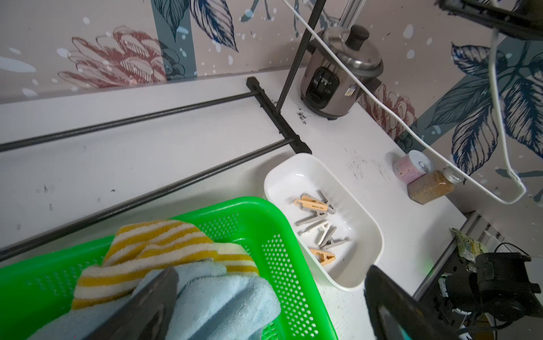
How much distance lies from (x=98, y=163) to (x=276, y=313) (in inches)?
15.97

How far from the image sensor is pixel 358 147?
0.598m

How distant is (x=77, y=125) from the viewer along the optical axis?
1.305 ft

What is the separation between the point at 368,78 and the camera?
19.66 inches

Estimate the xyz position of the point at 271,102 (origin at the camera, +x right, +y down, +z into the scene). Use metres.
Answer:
(0.002, -0.177, 0.565)

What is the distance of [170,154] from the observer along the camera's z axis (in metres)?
0.419

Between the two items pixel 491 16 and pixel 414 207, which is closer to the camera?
pixel 491 16

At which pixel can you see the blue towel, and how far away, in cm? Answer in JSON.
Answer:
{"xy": [220, 300], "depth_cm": 19.8}

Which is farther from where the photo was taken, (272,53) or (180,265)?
(272,53)

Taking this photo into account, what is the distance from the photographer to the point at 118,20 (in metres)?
0.417

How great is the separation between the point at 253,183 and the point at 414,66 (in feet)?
1.995

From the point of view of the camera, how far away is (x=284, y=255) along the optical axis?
0.298 meters

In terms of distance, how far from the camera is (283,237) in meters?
0.297

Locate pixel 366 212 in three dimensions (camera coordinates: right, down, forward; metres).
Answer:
(0.199, 0.090, 0.394)

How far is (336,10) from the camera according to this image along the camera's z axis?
69.4cm

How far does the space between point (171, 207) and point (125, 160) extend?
0.450ft

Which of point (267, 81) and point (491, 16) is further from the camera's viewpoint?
point (267, 81)

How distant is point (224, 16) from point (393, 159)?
2.109 feet
